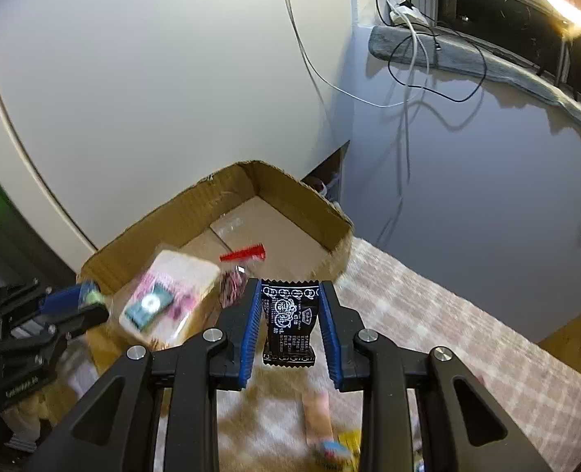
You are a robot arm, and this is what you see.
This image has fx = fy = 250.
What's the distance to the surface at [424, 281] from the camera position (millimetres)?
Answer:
Close to 242 millimetres.
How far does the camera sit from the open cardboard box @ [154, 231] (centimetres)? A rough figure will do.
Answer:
About 26 centimetres.
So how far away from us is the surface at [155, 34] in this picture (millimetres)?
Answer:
179 millimetres, roughly.
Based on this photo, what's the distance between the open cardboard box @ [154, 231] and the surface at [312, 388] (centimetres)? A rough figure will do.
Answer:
My estimate is 23 centimetres.
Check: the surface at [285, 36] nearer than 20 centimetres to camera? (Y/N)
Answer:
N
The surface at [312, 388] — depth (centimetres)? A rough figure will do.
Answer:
Roughly 19 centimetres.
